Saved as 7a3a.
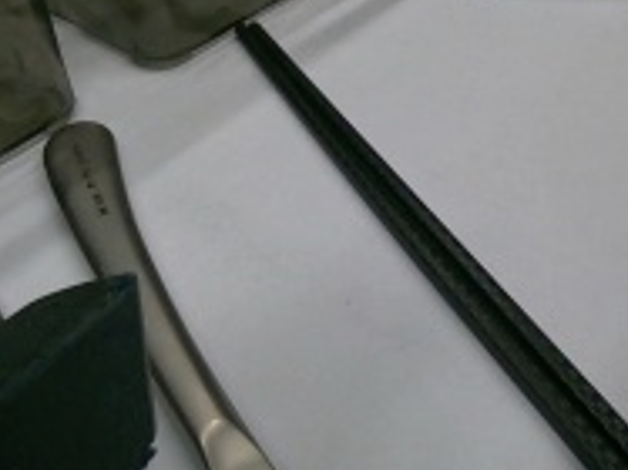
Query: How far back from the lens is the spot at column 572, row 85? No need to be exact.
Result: ~0.24 meters
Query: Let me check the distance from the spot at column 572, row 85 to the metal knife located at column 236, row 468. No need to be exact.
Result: ~0.17 meters
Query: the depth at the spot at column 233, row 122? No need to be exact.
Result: ~0.22 meters
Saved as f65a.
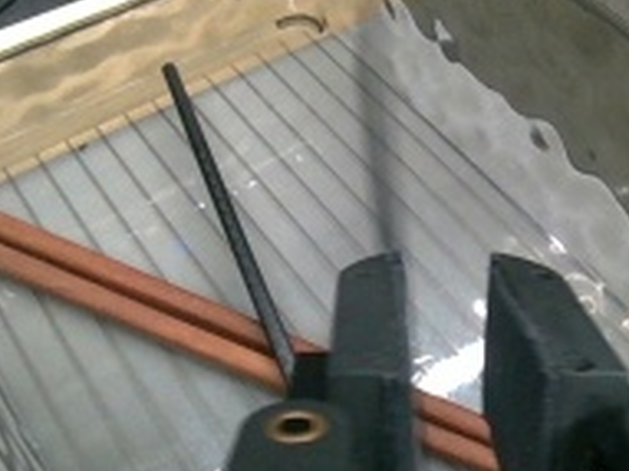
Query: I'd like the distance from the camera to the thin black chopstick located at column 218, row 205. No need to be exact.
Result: ~0.22 meters
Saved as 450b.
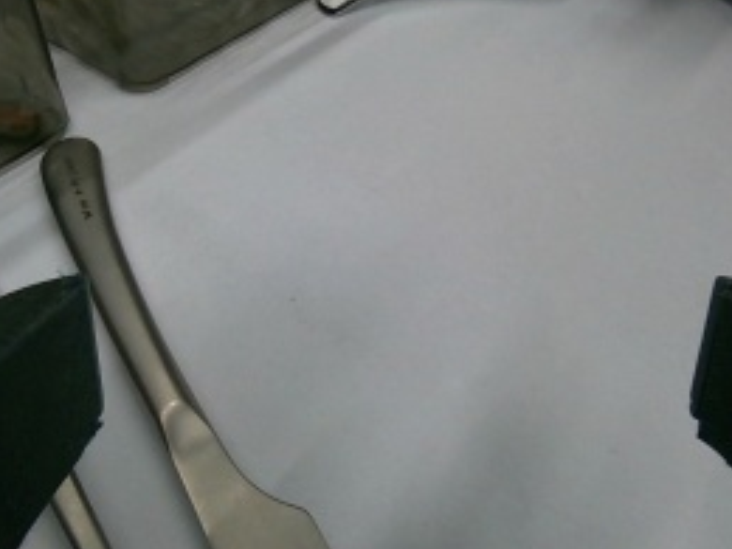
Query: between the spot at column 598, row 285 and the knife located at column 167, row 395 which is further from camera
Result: The spot at column 598, row 285
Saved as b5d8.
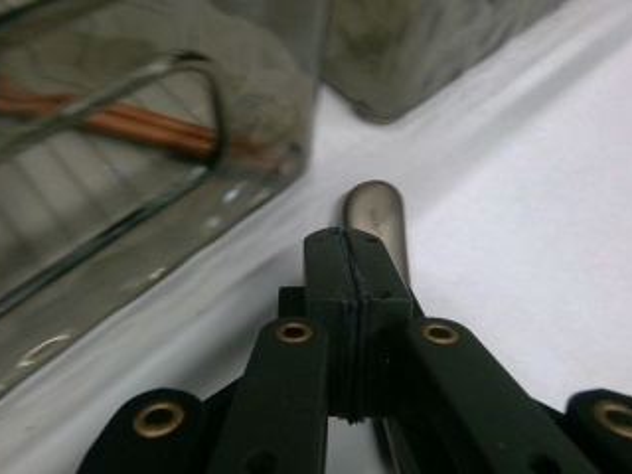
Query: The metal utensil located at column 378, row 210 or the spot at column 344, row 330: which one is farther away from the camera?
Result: The metal utensil located at column 378, row 210
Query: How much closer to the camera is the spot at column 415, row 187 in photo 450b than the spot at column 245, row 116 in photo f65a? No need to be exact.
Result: 0.04 meters
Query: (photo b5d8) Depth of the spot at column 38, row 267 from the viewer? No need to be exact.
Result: ~0.11 meters
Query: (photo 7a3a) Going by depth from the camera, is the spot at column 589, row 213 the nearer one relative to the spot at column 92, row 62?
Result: Yes
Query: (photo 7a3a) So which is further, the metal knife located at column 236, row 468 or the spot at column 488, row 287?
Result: The spot at column 488, row 287
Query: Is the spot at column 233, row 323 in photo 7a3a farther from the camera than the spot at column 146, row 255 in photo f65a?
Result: No
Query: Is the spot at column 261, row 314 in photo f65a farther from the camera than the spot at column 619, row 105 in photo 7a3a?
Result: No
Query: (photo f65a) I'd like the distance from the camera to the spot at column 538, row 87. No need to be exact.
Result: ~0.19 meters
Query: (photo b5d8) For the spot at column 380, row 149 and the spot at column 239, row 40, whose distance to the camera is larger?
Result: The spot at column 380, row 149
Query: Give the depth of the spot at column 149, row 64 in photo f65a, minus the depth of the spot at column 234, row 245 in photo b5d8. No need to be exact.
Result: 0.13 meters
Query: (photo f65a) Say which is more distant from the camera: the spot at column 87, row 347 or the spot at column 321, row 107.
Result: The spot at column 321, row 107
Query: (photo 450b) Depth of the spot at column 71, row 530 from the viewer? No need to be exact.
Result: ~0.12 meters
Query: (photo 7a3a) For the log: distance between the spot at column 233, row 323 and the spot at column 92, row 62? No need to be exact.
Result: ~0.11 meters
